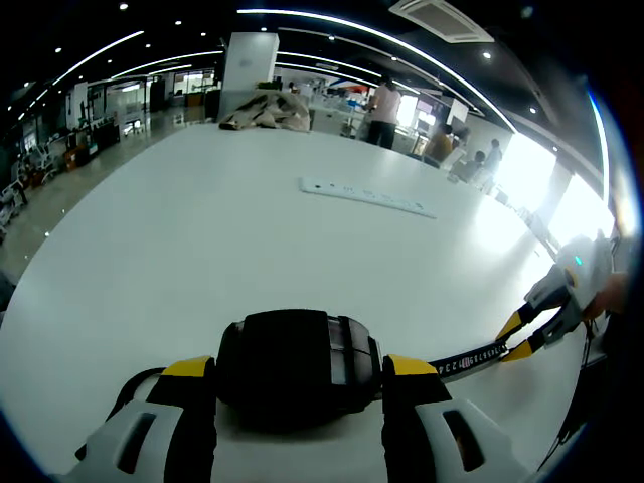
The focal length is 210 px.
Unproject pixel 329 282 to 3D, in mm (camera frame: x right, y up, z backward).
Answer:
(20, -27, -212)

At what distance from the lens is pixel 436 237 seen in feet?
1.09

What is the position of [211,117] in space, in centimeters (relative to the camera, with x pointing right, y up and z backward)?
(-247.0, 350.3, -418.8)

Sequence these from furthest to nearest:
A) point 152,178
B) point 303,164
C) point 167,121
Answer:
point 167,121 > point 303,164 > point 152,178

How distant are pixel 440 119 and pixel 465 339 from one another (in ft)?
12.80

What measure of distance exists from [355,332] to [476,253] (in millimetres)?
413

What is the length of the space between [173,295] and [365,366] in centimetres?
17.0

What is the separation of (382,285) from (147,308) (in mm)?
237

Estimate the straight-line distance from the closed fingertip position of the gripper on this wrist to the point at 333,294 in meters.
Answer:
0.09

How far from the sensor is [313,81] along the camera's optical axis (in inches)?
181.52

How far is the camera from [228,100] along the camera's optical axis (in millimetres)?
802

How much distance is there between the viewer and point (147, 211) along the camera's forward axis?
236 millimetres

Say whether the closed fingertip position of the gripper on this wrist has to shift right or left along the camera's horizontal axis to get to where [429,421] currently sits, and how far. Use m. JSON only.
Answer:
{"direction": "right", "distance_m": 0.037}

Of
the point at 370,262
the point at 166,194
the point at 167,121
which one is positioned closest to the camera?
the point at 370,262

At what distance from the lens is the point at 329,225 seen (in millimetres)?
284

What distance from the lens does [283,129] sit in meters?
0.72

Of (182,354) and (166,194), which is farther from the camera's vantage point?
(166,194)

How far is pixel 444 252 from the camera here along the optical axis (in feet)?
1.00

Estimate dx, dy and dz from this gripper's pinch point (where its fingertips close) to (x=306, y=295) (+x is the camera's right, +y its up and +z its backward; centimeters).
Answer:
(-0.6, 2.2, -7.9)

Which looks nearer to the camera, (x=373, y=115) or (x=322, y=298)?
(x=322, y=298)

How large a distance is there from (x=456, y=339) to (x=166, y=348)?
0.28 metres

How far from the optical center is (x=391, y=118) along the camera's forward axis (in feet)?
7.00

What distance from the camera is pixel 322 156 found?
0.52 meters

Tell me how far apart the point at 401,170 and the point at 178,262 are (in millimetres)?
679

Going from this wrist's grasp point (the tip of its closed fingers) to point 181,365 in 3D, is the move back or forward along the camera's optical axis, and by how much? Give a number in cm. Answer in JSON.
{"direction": "back", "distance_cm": 3.5}

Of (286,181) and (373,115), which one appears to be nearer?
(286,181)

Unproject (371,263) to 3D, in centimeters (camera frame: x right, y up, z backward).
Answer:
(7.4, -0.9, -24.6)
